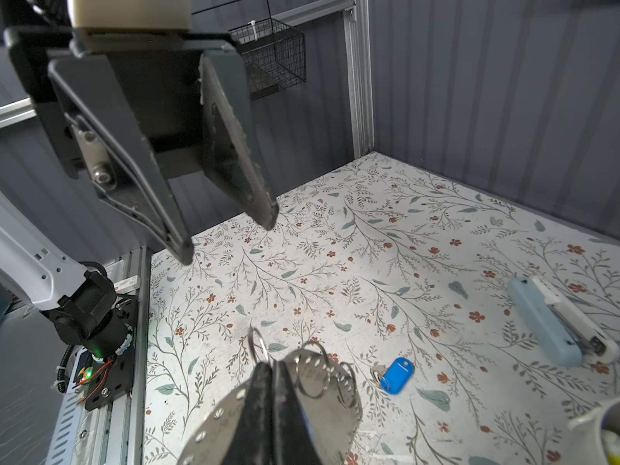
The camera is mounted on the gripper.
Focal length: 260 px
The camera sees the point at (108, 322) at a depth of 393mm.
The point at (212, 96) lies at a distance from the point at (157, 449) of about 403mm.
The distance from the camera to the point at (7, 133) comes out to 447mm.
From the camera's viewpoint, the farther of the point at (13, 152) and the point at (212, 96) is the point at (13, 152).
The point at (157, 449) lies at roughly 313mm from the camera.
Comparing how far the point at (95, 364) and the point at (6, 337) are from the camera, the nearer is the point at (95, 364).
